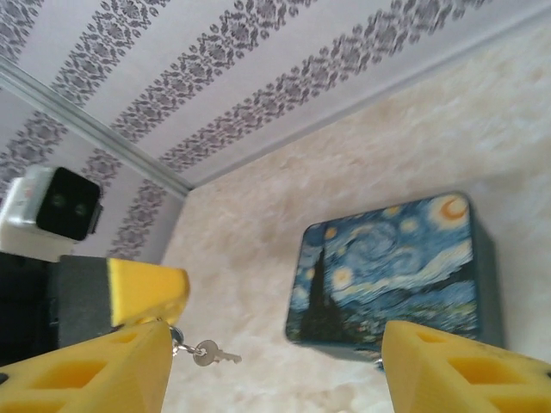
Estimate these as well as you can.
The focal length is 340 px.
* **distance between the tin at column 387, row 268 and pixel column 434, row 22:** 37.5 cm
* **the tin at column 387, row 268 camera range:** 28.6 cm
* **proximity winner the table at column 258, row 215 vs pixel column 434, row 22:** pixel column 434, row 22
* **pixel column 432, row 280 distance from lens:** 25.5 cm
